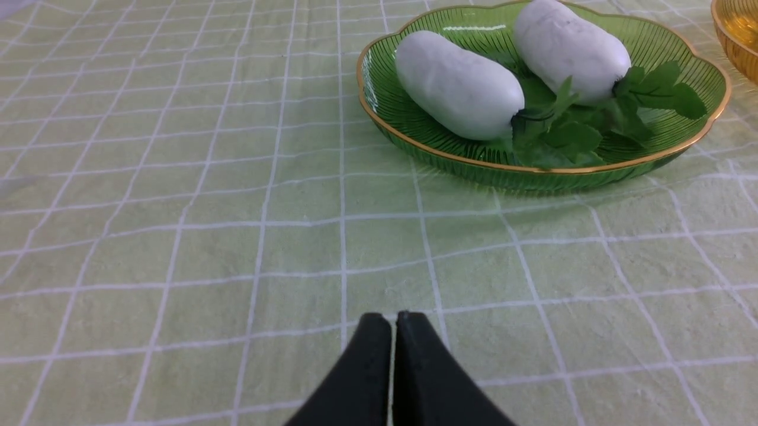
<question>how far the white radish at [459, 84] from the green plate at [475, 25]</question>
<answer>Roughly 0.13 m</answer>
<question>So how far away from us is the green plate in this picture?</question>
<answer>Roughly 0.45 m</answer>
<question>Tell me if the white radish at [459, 84] would slide into a 0.12 m opening without touching the sides. Yes or no?</question>
<answer>Yes</answer>
